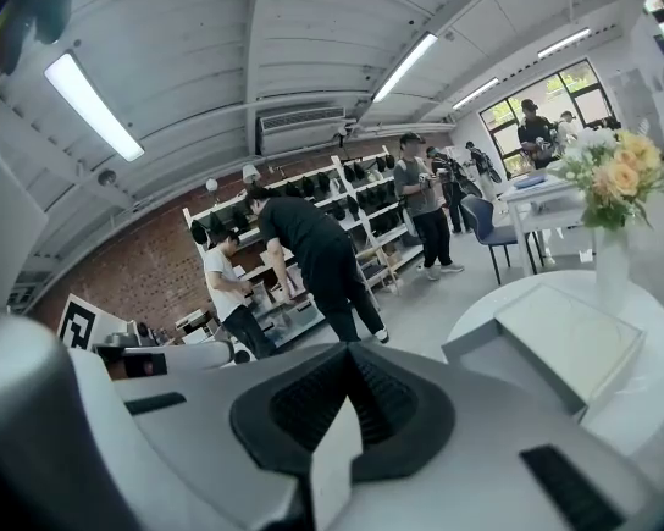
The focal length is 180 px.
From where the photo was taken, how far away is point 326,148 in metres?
2.878

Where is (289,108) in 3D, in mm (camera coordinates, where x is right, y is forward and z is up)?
(-634, 2009, 2165)

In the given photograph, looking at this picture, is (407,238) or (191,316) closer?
(191,316)

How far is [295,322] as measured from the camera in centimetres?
212.6

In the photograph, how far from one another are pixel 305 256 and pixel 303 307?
3.517 feet

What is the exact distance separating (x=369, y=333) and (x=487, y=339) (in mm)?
1483

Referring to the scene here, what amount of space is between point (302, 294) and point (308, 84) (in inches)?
106.72

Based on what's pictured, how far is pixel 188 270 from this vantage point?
225.1 cm

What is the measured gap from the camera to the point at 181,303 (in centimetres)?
219.2

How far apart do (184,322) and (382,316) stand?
2282 millimetres

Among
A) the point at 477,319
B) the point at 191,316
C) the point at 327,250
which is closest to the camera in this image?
the point at 477,319

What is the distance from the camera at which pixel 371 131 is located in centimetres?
290.7

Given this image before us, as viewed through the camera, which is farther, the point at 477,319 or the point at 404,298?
the point at 404,298

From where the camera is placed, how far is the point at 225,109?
1.381 metres

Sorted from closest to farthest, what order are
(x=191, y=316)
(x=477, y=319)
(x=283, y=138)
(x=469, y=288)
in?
(x=477, y=319) < (x=469, y=288) < (x=191, y=316) < (x=283, y=138)

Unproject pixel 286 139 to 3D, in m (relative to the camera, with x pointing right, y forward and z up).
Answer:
(-0.709, 2.322, 1.835)

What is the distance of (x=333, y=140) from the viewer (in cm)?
284.3

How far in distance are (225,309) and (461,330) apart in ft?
5.400

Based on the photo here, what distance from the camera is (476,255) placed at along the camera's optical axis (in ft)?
6.355

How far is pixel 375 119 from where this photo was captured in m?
3.087

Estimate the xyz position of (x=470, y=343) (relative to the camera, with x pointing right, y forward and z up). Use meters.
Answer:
(0.280, 0.304, -0.167)

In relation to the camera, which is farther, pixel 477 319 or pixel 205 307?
pixel 205 307

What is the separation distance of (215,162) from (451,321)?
3.688m
